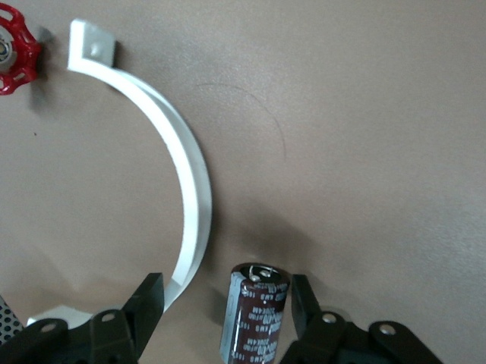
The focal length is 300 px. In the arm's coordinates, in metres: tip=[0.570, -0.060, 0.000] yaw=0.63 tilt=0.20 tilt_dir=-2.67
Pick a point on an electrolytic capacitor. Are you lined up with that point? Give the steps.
Electrolytic capacitor: pixel (255, 315)
Spot straight below the gripper: (229, 291)
Error right in the picture ≈ 0.020 m
Error up in the picture ≈ 0.002 m
Picture right, in the arm's axes = (cos(yaw), sin(yaw)) = (cos(0.63), sin(0.63)) = (0.808, 0.589)
Picture up, in the arm's axes = (-sin(yaw), cos(yaw)) = (-0.589, 0.808)
Move = error right × picture right + error up × picture up = 0.020 × (0.808, 0.589) + 0.002 × (-0.589, 0.808) = (0.015, 0.013) m
New position = tip + move = (0.570, -0.060) + (0.015, 0.013) = (0.585, -0.047) m
Distance to move = √(0.015² + 0.013²) = 0.01985 m
Lined up (within 0.02 m)? 0.01985 < 0.02, so yes
